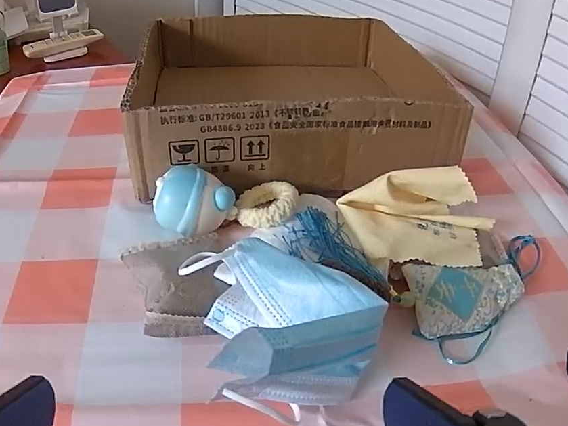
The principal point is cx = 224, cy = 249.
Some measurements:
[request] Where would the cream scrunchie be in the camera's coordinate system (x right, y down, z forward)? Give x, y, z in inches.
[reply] (1.5, -1.5, 13.6)
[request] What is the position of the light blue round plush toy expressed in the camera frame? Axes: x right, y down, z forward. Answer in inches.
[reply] (-0.6, -1.4, 12.1)
